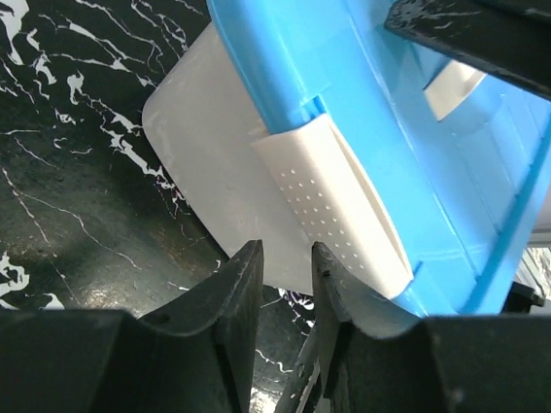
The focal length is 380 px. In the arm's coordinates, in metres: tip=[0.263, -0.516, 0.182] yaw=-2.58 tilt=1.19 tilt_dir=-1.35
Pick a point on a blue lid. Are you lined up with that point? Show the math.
Blue lid: at (461, 182)
Where the gripper would land, going straight down: (142, 259)
Gap right in the image: about 0.113 m
Gap up in the image: about 0.042 m
Image right, in the arm's axes = (cos(yaw), sin(yaw)) = (cos(-2.58), sin(-2.58)) = (-0.846, -0.533)
Image up, in the arm's axes = (-sin(yaw), cos(yaw)) = (0.533, -0.846)
Move = gap right * image right + gap up * image up = 0.113 * (-0.846, -0.533) + 0.042 * (0.533, -0.846) = (-0.073, -0.096) m
Target = tip + move = (0.263, -0.516) + (-0.073, -0.096) = (0.190, -0.612) m
Length of the move = sqrt((-0.073)^2 + (-0.096)^2) = 0.121 m
Lined up (within 0.02 m)? 0.121 >= 0.02, so no
